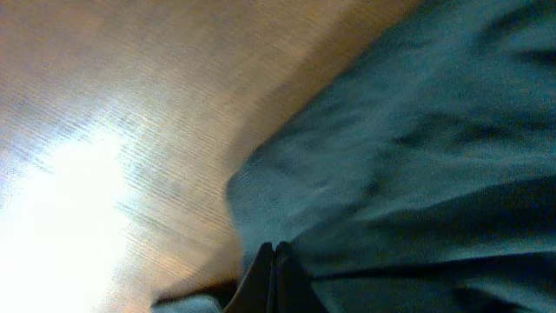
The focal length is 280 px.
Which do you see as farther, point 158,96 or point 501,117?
point 158,96

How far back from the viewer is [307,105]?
0.385 feet

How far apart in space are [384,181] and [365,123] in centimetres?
2.7

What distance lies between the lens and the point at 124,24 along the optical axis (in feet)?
0.39

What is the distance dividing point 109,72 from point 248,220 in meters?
0.09

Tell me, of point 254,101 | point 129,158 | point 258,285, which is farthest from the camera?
point 129,158

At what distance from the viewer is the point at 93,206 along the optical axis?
0.16 meters

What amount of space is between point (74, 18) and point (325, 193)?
0.438 ft

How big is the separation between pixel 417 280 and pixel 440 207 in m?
0.04

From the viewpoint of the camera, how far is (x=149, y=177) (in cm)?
14.5

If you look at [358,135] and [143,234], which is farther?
[143,234]

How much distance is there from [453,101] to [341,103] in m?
0.04

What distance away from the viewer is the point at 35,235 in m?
0.17

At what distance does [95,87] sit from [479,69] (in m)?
0.16

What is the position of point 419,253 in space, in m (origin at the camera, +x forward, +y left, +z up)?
(0.126, -0.063, -0.043)

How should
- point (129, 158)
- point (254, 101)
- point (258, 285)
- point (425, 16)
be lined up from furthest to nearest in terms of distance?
1. point (129, 158)
2. point (254, 101)
3. point (425, 16)
4. point (258, 285)

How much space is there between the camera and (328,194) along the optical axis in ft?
0.42

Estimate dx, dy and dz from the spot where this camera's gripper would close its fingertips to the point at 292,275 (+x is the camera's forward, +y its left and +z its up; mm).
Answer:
(-26, -4, 5)

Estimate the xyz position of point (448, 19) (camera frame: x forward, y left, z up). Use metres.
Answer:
(0.097, -0.059, 0.048)

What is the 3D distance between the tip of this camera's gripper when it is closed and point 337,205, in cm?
4.5

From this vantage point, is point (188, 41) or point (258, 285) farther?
point (188, 41)

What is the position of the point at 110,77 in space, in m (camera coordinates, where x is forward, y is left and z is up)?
(0.128, 0.077, 0.036)

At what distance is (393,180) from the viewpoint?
0.12m

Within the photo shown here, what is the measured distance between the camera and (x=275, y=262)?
7.7 cm

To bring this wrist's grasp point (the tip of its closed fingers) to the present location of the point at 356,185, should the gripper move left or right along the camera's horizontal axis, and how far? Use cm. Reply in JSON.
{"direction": "right", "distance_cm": 3.5}

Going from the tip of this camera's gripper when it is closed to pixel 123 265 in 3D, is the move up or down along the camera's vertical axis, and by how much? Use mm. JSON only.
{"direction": "down", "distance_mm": 33}

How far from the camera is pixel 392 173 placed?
0.12 meters
